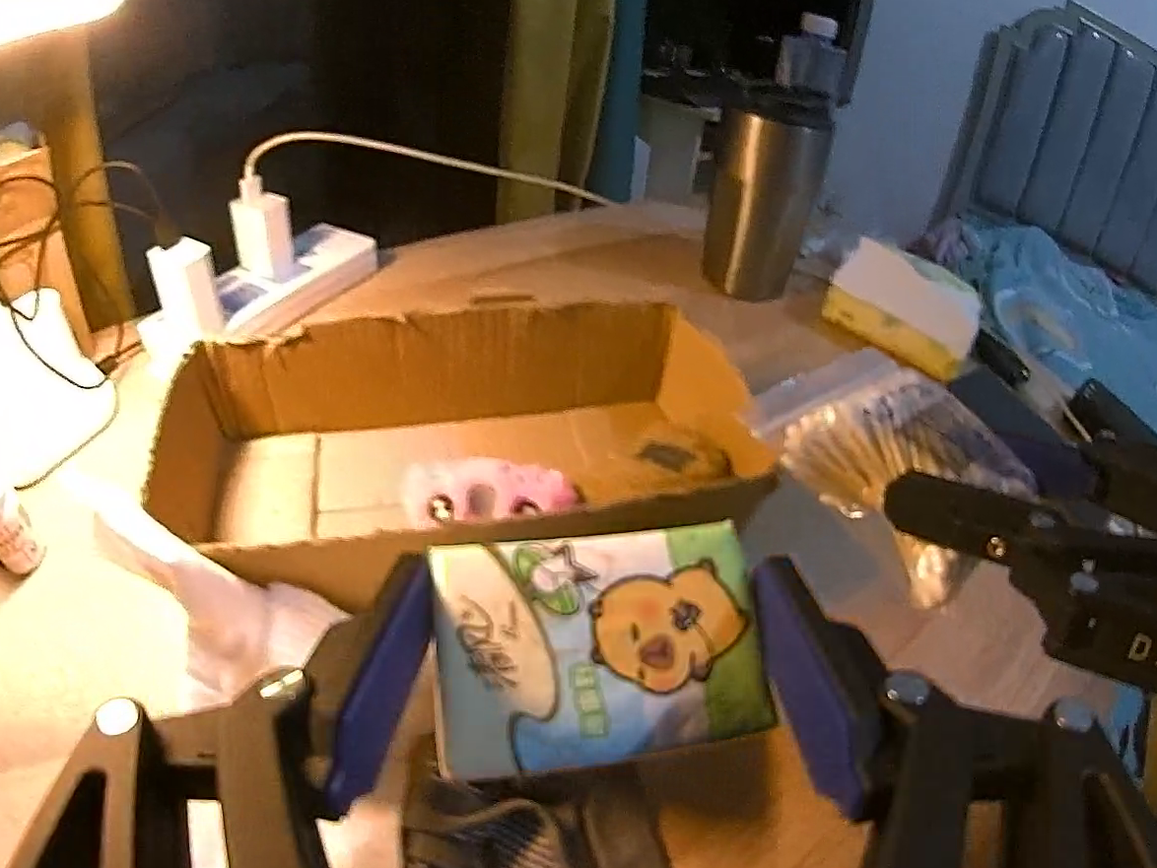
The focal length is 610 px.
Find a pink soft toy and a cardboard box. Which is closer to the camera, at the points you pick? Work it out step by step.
Pink soft toy: pixel (443, 493), depth ≈ 25.2 cm
Cardboard box: pixel (285, 448), depth ≈ 29.3 cm
Depths: 25.2 < 29.3
Answer: pink soft toy
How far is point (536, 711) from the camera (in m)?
0.10
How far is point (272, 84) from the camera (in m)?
0.65
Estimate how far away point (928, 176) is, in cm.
173.2
